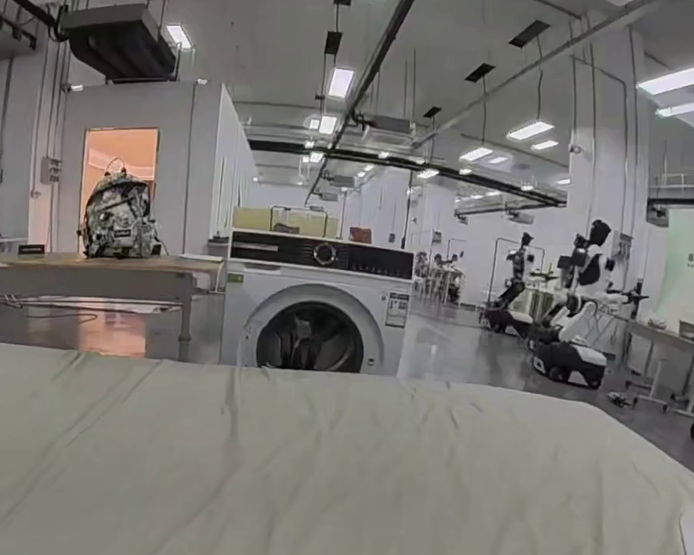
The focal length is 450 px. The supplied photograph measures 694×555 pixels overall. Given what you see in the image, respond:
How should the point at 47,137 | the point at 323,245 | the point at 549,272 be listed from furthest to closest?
1. the point at 549,272
2. the point at 47,137
3. the point at 323,245

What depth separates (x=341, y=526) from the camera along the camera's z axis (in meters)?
0.366

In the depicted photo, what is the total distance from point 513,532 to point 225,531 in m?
0.296

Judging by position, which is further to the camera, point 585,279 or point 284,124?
point 284,124

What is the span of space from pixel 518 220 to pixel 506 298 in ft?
5.470

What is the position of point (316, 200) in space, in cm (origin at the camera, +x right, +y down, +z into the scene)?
(-50.2, -136.8, 789.0)

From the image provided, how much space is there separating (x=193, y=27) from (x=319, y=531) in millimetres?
8878

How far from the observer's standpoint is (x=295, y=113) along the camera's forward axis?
27.119ft

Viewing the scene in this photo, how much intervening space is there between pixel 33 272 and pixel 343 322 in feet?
3.244

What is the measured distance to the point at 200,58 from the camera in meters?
7.715

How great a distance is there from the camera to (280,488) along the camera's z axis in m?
0.415

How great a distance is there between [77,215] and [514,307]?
669.1cm

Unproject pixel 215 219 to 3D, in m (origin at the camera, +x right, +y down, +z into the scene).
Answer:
(-1.908, -0.914, 6.511)

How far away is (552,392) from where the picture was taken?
11.982 ft

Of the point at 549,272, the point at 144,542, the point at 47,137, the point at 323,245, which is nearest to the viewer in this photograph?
the point at 144,542

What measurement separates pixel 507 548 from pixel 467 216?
7.700 metres

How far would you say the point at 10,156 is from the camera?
483.3 centimetres

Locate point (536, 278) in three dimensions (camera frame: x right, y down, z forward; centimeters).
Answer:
(289.6, -11.5, 661.6)

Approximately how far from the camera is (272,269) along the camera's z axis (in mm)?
1367

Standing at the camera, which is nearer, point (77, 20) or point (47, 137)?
point (77, 20)

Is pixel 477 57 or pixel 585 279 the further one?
pixel 477 57

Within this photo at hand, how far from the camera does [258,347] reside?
1405 millimetres

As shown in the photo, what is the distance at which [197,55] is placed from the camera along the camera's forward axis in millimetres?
7675
